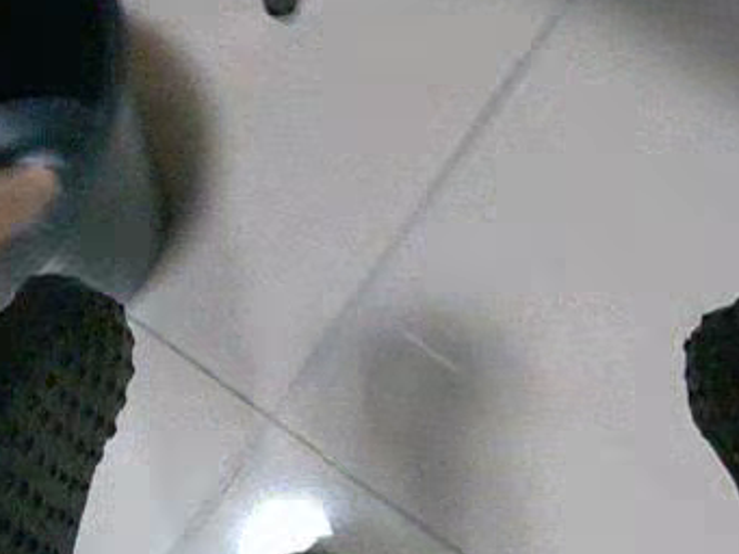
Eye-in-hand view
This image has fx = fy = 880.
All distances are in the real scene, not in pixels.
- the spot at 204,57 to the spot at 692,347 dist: 65.5 centimeters.
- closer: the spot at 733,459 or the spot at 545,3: The spot at 733,459.
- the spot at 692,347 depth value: 10.5 centimeters.
